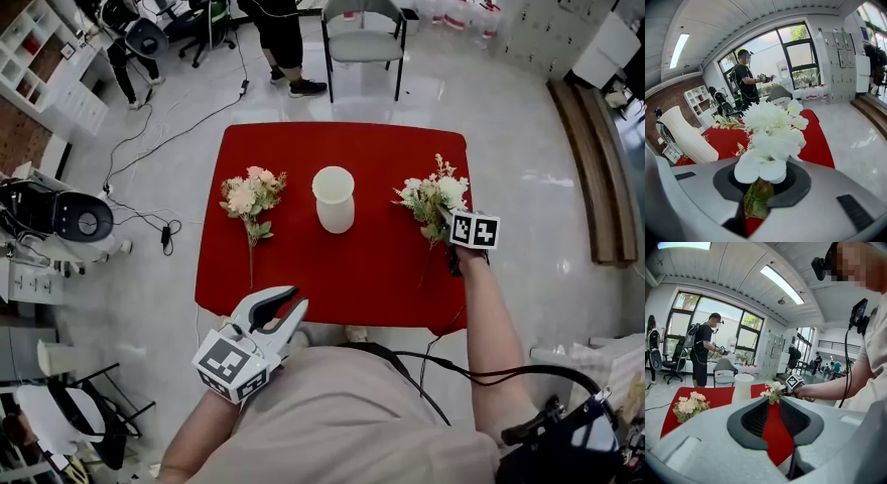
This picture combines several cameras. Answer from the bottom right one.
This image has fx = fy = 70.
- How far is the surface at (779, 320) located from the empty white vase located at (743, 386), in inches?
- ~136.8 in
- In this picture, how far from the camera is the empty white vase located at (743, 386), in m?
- ~0.272 m
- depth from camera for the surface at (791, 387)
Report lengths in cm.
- ~39.0 cm
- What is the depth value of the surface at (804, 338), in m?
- ~3.911 m
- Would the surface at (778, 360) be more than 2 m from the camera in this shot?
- Yes
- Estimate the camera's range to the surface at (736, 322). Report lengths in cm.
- ~249.0 cm
